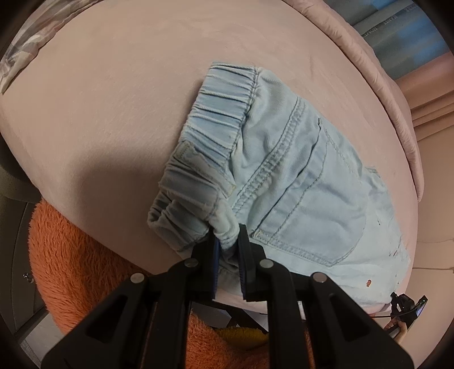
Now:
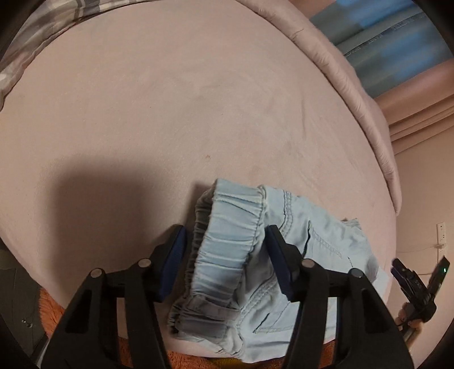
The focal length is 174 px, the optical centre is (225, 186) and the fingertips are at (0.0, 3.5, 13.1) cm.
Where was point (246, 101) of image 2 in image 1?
[250, 43]
